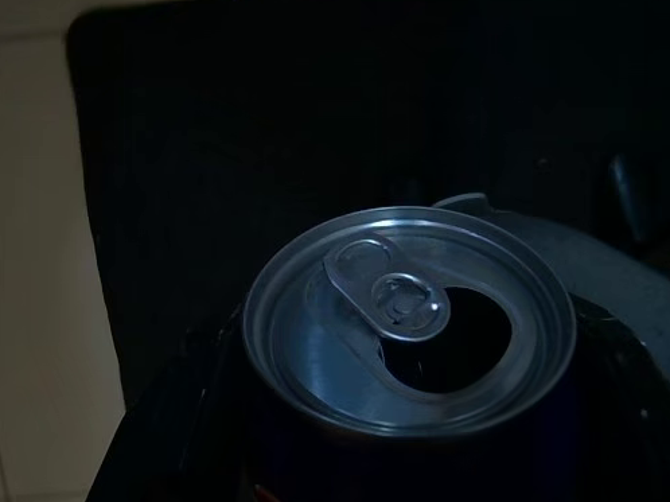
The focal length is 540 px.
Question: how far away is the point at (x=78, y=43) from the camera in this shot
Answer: 0.654 metres

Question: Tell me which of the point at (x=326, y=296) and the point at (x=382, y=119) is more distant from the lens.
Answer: the point at (x=382, y=119)

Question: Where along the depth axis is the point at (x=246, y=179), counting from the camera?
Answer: 0.654 metres

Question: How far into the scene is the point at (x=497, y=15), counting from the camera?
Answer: 0.616 metres

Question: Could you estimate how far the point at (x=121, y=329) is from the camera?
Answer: 0.693 metres

